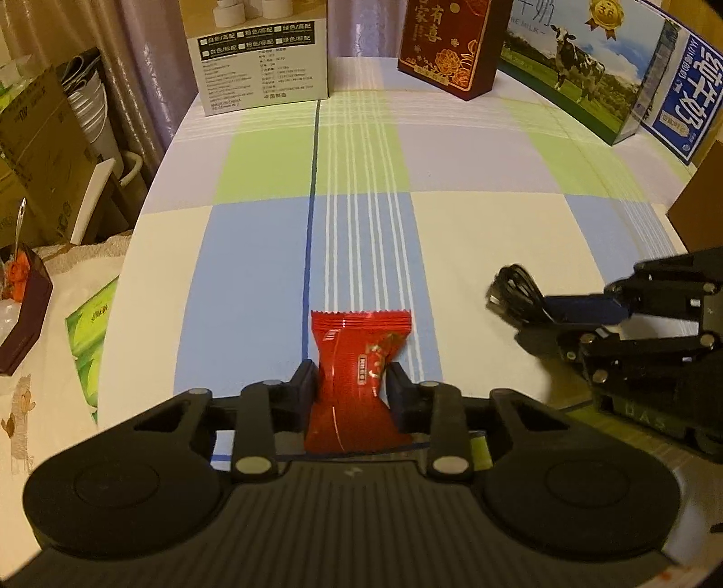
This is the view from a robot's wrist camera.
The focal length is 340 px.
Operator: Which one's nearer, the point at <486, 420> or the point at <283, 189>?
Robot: the point at <486, 420>
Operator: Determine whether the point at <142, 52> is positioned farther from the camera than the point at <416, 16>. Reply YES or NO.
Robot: YES
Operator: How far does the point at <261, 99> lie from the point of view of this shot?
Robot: 11.5 in
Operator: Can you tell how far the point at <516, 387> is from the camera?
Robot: 6.5 in
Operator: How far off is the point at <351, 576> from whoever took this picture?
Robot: 1.4 in
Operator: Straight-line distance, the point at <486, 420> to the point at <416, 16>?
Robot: 15.4 in
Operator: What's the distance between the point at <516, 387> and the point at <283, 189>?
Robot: 7.9 in
